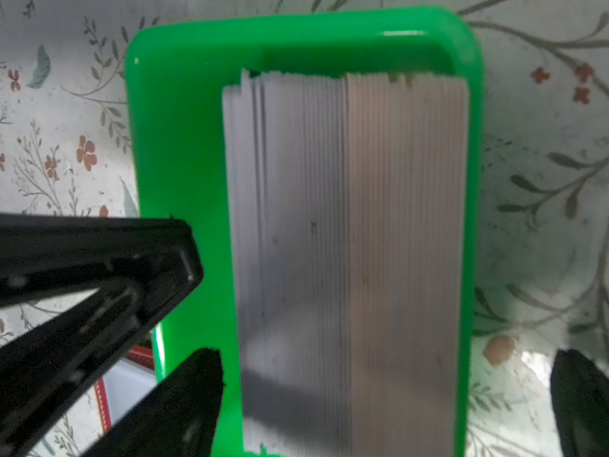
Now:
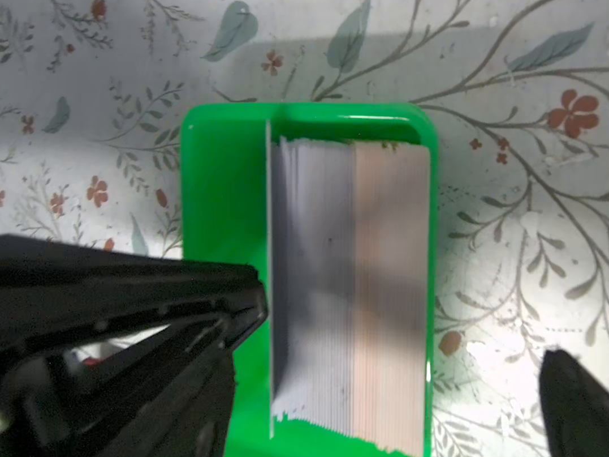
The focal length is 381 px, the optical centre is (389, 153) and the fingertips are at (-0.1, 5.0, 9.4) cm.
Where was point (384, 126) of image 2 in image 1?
[400, 49]
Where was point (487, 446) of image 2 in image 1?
out of view
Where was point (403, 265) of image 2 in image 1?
[424, 249]
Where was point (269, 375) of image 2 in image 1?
[240, 395]
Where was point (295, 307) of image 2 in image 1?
[270, 308]
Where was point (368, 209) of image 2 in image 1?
[368, 171]
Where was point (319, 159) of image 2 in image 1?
[295, 101]
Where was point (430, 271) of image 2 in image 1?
[467, 257]
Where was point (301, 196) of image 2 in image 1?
[270, 155]
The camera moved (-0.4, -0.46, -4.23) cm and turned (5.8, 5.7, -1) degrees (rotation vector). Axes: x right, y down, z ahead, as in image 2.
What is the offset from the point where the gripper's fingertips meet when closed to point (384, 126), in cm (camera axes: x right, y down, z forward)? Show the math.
Match in image 1: (400, 49)
Lens distortion: small
Corrected for the turn = (400, 49) rotated by (-5.8, -5.7, 1) degrees = (364, 89)
Shift in y = 89 - 126 = -37 px
Pixels from centre = 89 - 153 = -64 px
Depth = (focal length * move down - pixels from centre * move ahead) / shift = (381 * (-0.46) - (-64) * (-4.23)) / (-37) = (-175.26 - 270.72) / (-37) = -445.98 / (-37) = 12.1 cm
Right of the camera = (x - centre x) * depth / focal length = (384 - 389) * 12.1 / 381 = -0.2 cm
Down from the camera = (y - centre y) * depth / focal length = (126 - 153) * 12.1 / 381 = -0.9 cm
From the fingertips = (right, down, depth) - fingertips = (-0.2, -0.9, 12.1) - (-0.1, 5.0, 9.4) = (-0.1, -5.9, 2.7) cm
Between the fingers? no
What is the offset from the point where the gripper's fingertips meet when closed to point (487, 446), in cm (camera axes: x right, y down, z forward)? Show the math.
Match in image 1: out of view, so can't triangulate
Depth ≈ 14.9 cm
Right of the camera ≈ 3.9 cm
Down from the camera ≈ 10.8 cm
From the fingertips = (right, down, depth) - fingertips = (3.9, 10.8, 14.9) - (-0.1, 5.0, 9.4) = (4.0, 5.8, 5.5) cm
Between the fingers? no
